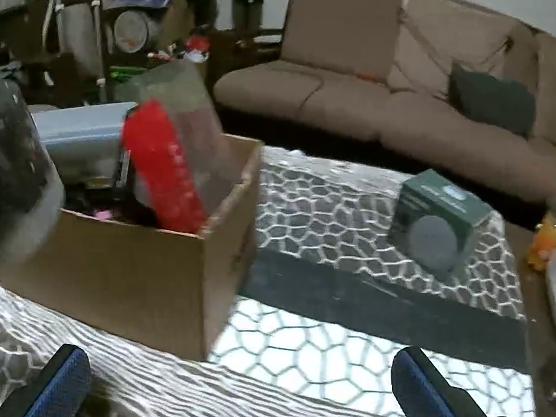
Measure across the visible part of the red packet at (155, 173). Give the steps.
Physical size ≈ 3.5 cm
Edge pixels: (138, 180), (186, 161)
Size in the image = √((186 - 138)² + (180 - 161)²) = 52 px
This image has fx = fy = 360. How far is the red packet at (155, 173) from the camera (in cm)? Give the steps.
Distance from the camera = focal length · physical size / size in the image = 360 · 3.5 / 52 = 24.2 cm
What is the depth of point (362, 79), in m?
1.41
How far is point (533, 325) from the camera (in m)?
0.37
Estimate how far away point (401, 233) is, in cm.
46.8
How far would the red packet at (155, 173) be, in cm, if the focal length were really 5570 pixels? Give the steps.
Distance from the camera = focal length · physical size / size in the image = 5570 · 3.5 / 52 = 374.9 cm
